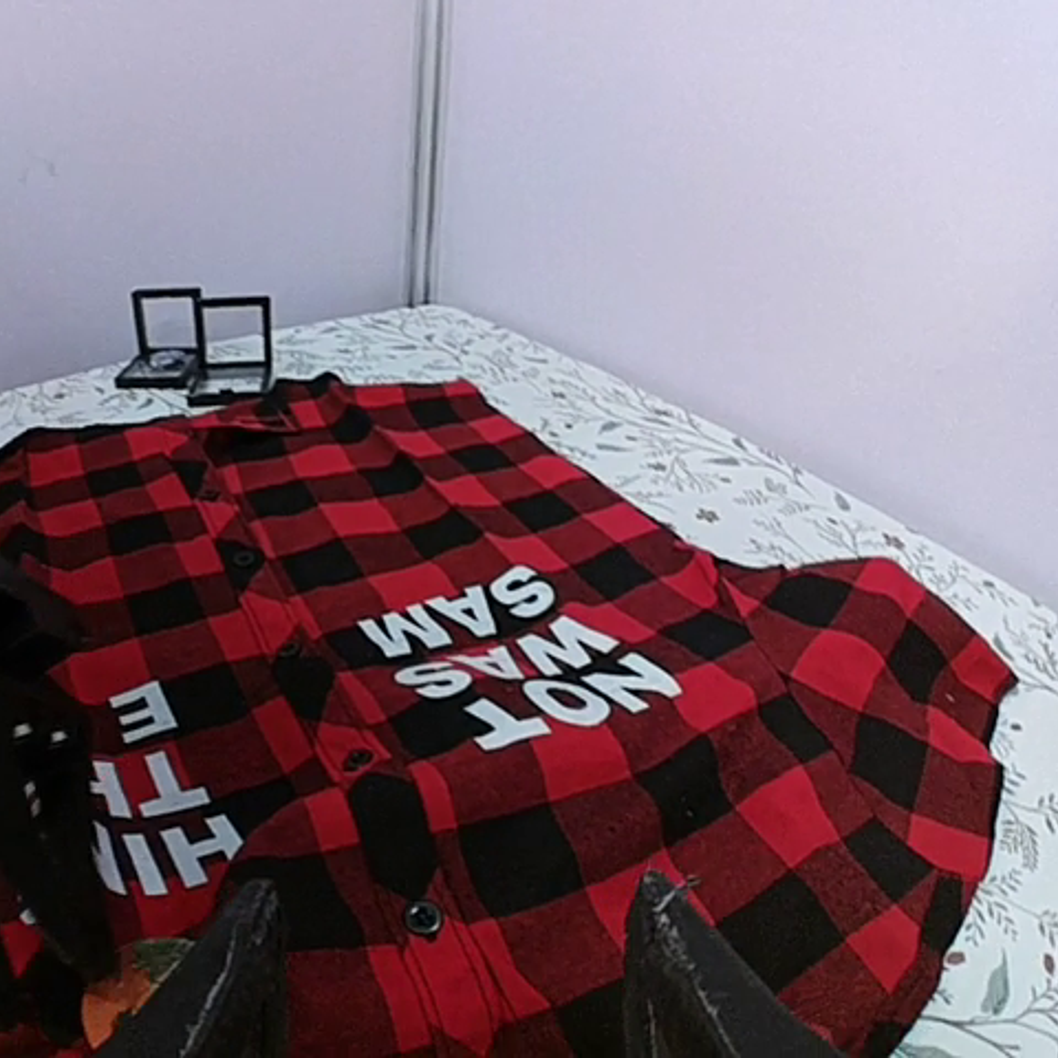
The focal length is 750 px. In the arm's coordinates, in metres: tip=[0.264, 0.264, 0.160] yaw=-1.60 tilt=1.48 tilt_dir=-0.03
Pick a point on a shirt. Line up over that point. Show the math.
Shirt: pixel (400, 671)
Where the gripper would land: below the image
Offset right in the image ≈ -0.014 m
Offset up in the image ≈ 0.200 m
Image right, in the arm's axes = (cos(yaw), sin(yaw)) = (cos(-1.60), sin(-1.60)) = (-0.029, -1.000)
Image up, in the arm's axes = (-sin(yaw), cos(yaw)) = (1.000, -0.029)
Move = offset right × image right + offset up × image up = -0.014 × (-0.029, -1.000) + 0.200 × (1.000, -0.029) = (0.200, 0.008) m
New position = tip + move = (0.264, 0.264) + (0.200, 0.008) = (0.464, 0.272) m
Distance to move = √(0.200² + 0.008²) = 0.200 m
Lined up before the move (within 0.02 m)? 0.200 ≥ 0.02, so no
